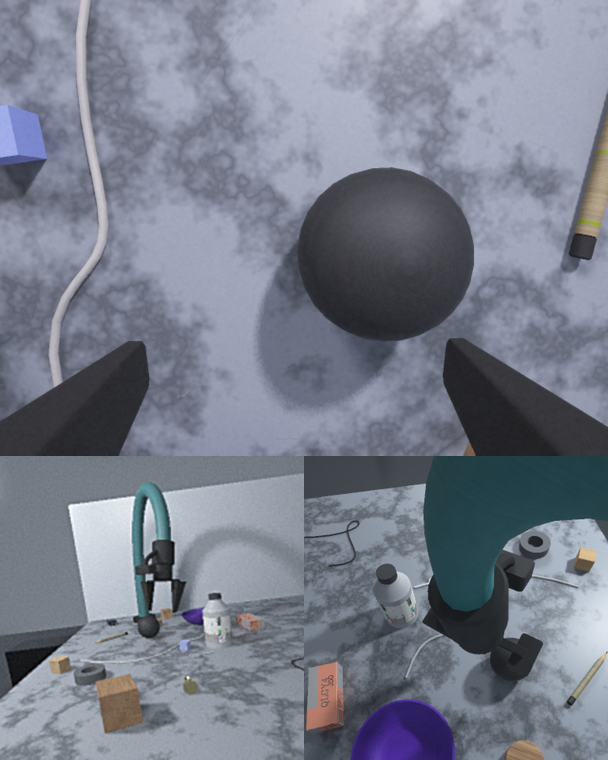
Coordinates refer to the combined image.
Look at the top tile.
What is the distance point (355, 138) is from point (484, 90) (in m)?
0.065

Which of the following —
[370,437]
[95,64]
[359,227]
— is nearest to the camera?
[359,227]

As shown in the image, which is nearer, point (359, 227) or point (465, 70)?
point (359, 227)

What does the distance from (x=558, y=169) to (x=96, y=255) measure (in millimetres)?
221

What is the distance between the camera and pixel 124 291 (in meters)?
0.184

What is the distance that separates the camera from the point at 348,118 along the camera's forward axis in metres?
0.183

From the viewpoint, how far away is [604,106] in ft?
0.621

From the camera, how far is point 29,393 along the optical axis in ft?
0.610

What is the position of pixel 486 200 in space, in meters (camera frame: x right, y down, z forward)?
(0.088, -0.013, 0.190)

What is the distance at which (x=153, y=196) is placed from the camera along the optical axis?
0.181 m

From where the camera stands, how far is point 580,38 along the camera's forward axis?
0.186 metres

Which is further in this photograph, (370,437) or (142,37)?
(370,437)

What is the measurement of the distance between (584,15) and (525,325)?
0.492 feet

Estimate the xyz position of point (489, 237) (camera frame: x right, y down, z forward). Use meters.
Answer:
(0.090, 0.004, 0.192)

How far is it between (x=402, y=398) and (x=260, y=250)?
0.336ft

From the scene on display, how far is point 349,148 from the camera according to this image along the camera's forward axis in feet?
0.604

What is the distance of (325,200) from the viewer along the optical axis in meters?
0.142
